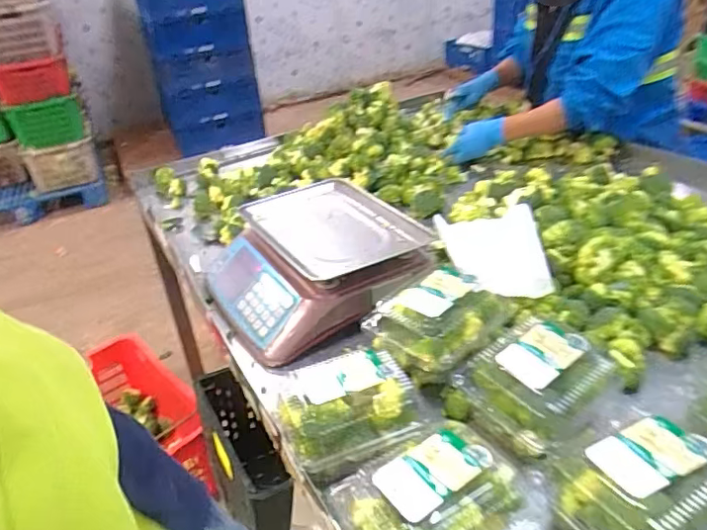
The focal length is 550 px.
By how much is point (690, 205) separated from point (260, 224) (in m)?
0.854

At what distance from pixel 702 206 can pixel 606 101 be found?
37.2cm

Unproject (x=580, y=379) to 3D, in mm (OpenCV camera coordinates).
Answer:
(262, 132, 659)

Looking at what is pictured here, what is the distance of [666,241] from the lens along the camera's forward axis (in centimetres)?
99.2

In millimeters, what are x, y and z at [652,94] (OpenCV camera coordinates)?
(740, -425, 1429)

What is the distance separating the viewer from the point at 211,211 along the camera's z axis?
1369 millimetres

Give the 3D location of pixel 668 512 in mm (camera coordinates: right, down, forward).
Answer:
(282, 222, 516)

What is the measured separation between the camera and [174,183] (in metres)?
1.519

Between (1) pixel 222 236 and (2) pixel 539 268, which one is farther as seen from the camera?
(1) pixel 222 236

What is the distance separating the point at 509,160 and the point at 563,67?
10.22 inches

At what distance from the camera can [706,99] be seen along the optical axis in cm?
247.1

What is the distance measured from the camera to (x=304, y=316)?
34.41 inches

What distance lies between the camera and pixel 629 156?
1463 mm

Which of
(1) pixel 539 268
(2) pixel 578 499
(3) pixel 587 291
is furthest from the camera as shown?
(1) pixel 539 268

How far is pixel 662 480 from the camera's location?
0.536m

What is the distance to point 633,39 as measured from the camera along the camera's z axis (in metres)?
1.302

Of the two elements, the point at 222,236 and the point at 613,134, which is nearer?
the point at 222,236

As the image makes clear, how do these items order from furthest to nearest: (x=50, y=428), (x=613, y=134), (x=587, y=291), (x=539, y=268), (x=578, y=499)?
(x=613, y=134) > (x=539, y=268) > (x=587, y=291) > (x=578, y=499) > (x=50, y=428)

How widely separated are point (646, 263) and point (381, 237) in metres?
0.432

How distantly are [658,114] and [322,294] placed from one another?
43.78 inches

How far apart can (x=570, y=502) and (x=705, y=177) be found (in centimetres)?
103.7

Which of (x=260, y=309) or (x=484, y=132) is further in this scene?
(x=484, y=132)

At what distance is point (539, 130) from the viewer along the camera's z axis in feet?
4.796
